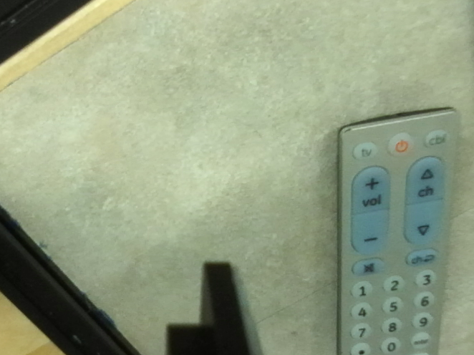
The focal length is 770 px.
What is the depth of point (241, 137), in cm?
32.0
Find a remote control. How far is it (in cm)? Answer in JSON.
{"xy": [396, 147], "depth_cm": 30.7}
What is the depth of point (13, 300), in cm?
33.3
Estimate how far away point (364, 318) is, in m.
0.353
